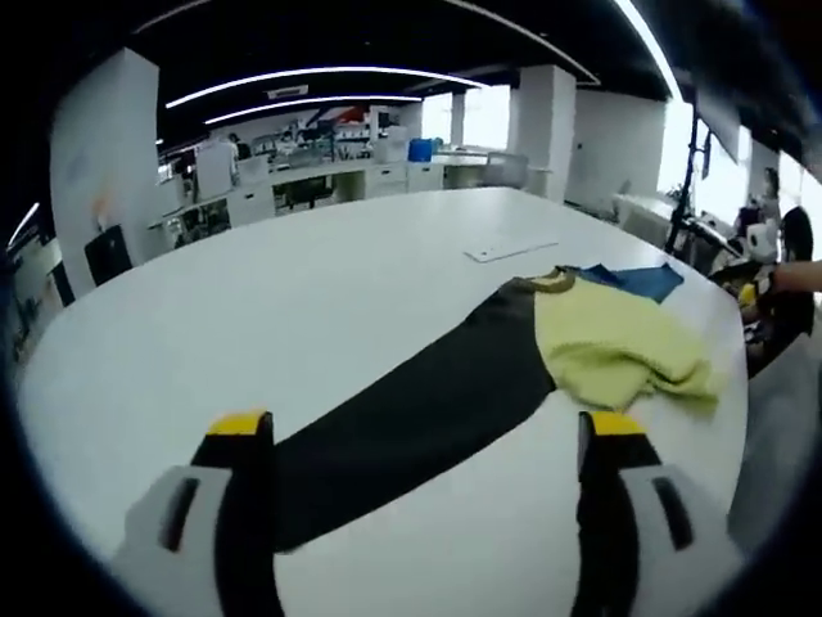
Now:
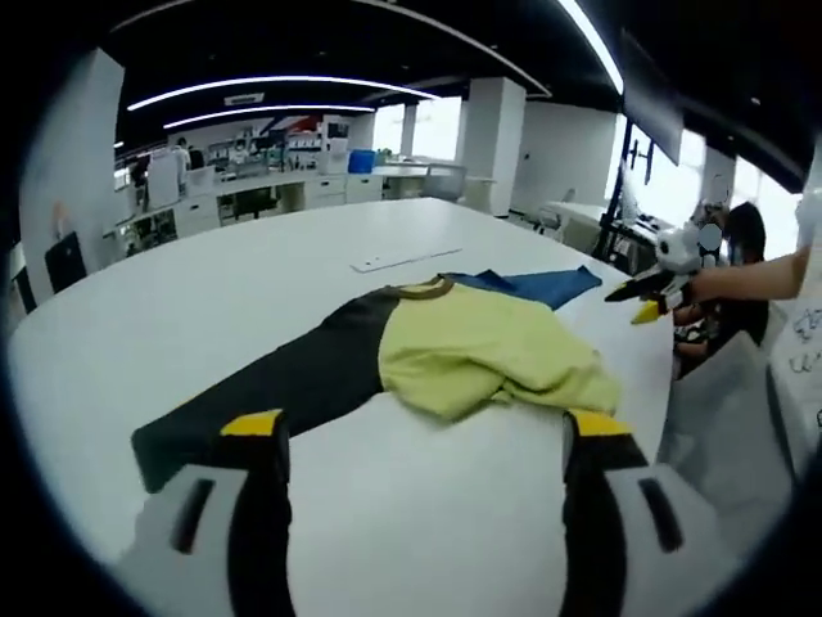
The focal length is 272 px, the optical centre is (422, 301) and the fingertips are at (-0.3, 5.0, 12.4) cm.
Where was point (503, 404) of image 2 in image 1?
[648, 396]
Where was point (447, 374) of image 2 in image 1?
[603, 368]
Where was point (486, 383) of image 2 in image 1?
[640, 376]
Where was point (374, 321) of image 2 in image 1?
[520, 315]
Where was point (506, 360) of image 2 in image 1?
[652, 353]
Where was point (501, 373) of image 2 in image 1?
[649, 366]
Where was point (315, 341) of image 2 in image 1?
[464, 337]
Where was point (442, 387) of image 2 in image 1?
[607, 381]
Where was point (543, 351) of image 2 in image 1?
[676, 344]
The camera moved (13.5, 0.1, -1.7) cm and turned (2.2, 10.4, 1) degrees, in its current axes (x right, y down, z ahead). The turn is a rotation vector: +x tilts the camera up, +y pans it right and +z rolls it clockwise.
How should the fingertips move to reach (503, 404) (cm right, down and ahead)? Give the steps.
In image 1: (648, 396)
Lens distortion: too large to triangulate
Estimated depth ≈ 27.9 cm
Right of the camera ≈ 9.1 cm
Down from the camera ≈ 11.6 cm
Offset = (right, down, depth) - fingertips = (9.1, 11.6, 27.9) - (-0.3, 5.0, 12.4) = (9.4, 6.6, 15.5) cm
If I closed now, would that point be between the fingertips? no
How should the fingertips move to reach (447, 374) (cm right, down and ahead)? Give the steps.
In image 1: (603, 368)
Lens distortion: too large to triangulate
Estimated depth ≈ 29.8 cm
Right of the camera ≈ 2.8 cm
Down from the camera ≈ 8.3 cm
Offset = (right, down, depth) - fingertips = (2.8, 8.3, 29.8) - (-0.3, 5.0, 12.4) = (3.1, 3.3, 17.4) cm
If I closed now, would that point be between the fingertips? no
